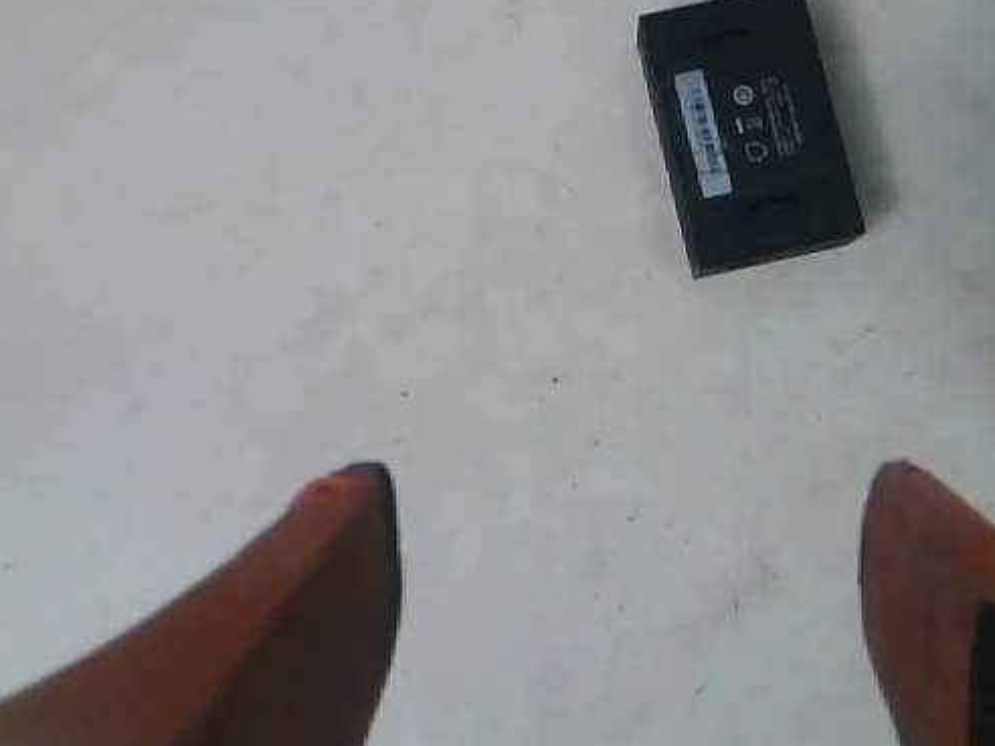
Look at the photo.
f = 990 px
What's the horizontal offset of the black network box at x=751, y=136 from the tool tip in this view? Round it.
4 cm to the right

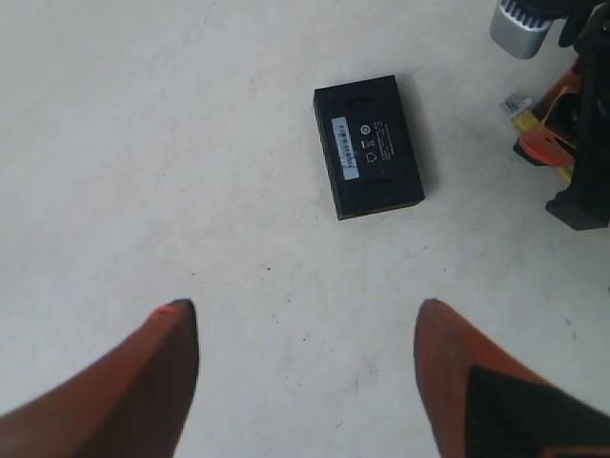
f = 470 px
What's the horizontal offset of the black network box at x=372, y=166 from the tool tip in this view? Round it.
4 cm to the right

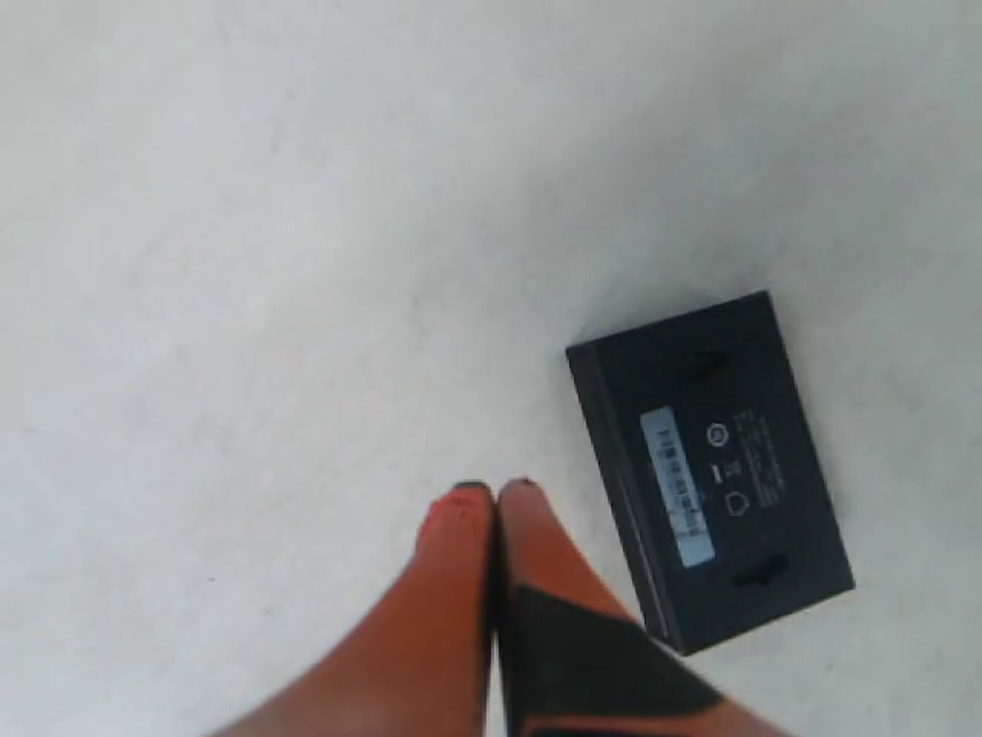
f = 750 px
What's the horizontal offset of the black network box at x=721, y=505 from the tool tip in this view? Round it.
6 cm to the right

